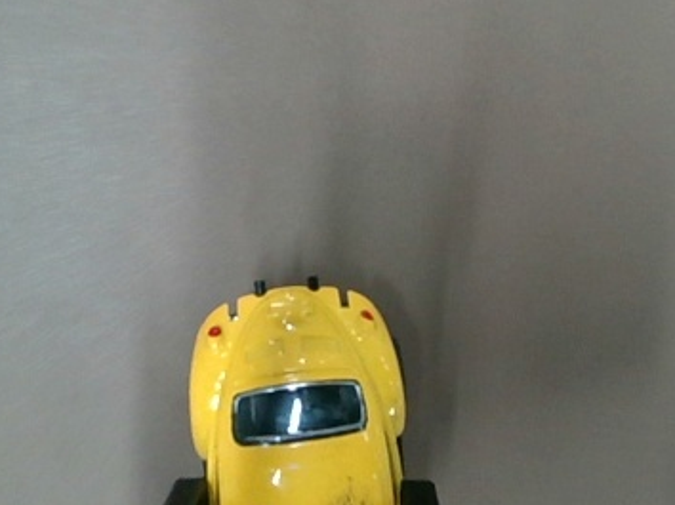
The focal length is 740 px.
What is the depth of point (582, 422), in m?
0.214
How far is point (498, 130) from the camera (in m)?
0.203
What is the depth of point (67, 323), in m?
0.192
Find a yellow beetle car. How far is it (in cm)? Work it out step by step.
Location: (298, 404)
Edge pixels: (211, 488), (399, 482)
Apparent size = √((399 - 211)² + (488 - 482)²) = 188 px
True size ≈ 3.7 cm
Depth = focal length · true size / apparent size = 740 · 3.7 / 188 = 14.6 cm
